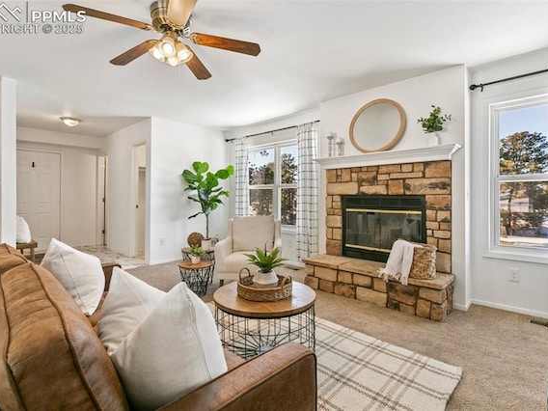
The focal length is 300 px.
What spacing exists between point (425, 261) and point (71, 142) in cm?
699

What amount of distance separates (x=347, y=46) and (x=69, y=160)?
21.4 ft

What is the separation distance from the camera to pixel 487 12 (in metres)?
2.18

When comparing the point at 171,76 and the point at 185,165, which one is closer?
the point at 171,76

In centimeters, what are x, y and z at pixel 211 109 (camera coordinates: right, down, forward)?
(-95, -146, 452)

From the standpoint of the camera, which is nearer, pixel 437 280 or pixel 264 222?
pixel 437 280

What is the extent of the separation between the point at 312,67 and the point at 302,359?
9.34 feet

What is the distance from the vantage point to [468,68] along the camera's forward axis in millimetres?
3101

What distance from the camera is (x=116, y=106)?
4399 millimetres

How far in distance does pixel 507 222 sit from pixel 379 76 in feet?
6.75

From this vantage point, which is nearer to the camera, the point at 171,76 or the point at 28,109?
the point at 171,76

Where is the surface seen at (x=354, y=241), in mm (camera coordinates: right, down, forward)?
(1042, 468, 3838)

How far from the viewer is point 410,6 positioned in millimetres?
2111

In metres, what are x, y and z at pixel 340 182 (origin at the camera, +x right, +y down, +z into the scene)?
(0.88, -0.30, 3.96)

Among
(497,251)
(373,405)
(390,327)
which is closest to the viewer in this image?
(373,405)

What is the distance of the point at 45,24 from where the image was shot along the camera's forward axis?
2.34 metres

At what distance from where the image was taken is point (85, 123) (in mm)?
5399

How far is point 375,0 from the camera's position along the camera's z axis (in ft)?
6.70

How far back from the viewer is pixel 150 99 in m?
4.08

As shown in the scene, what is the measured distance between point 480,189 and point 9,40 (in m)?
4.64

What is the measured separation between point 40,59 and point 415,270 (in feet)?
13.7

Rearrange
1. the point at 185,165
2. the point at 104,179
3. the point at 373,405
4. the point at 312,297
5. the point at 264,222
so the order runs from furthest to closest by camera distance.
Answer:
1. the point at 104,179
2. the point at 185,165
3. the point at 264,222
4. the point at 312,297
5. the point at 373,405

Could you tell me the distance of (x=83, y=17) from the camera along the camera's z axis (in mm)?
2237
